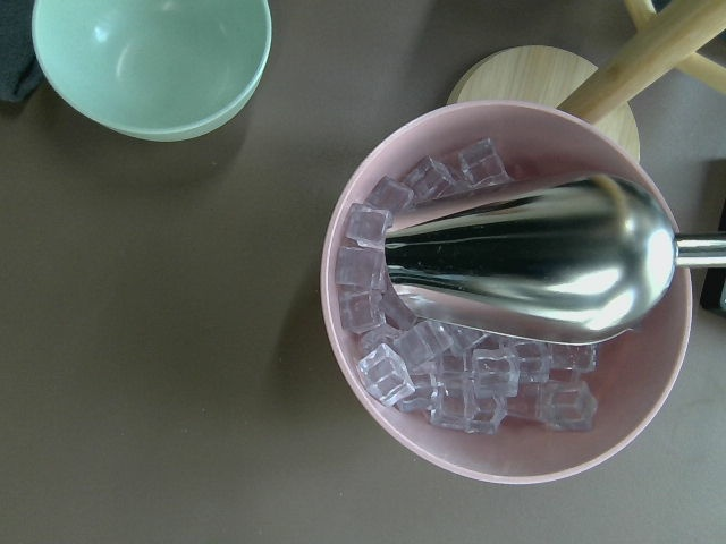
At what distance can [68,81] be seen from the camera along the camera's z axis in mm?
303

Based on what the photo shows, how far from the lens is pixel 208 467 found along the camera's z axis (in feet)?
1.076

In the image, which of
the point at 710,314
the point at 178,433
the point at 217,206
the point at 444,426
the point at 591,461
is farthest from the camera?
the point at 710,314

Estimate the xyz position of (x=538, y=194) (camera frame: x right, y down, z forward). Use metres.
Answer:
(0.091, -0.040, 0.275)

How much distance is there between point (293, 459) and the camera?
335 millimetres

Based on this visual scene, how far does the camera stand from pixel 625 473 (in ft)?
1.187

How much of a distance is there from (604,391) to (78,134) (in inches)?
14.46

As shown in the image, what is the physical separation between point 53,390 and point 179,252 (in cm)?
11.3

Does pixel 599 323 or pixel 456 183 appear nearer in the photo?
pixel 599 323

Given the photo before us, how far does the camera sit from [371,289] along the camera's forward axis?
29.5 centimetres

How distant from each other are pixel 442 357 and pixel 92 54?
0.289 meters

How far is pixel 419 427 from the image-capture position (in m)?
0.289

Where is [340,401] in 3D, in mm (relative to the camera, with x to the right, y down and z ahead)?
(-15, 86, 345)

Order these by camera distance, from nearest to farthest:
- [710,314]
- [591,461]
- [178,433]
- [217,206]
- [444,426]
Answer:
1. [591,461]
2. [444,426]
3. [178,433]
4. [217,206]
5. [710,314]

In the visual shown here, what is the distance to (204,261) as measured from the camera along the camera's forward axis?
346 mm

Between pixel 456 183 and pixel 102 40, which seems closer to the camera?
pixel 456 183

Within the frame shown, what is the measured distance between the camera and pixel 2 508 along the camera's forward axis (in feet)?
1.014

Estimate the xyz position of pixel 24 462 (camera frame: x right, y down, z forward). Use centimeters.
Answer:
(-20.5, 11.6, 31.5)

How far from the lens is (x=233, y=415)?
0.334m

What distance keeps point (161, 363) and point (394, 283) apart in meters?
0.163

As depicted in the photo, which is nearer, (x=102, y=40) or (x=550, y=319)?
(x=550, y=319)

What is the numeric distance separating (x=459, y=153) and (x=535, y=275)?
0.314ft

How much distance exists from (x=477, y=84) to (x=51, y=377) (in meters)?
0.344
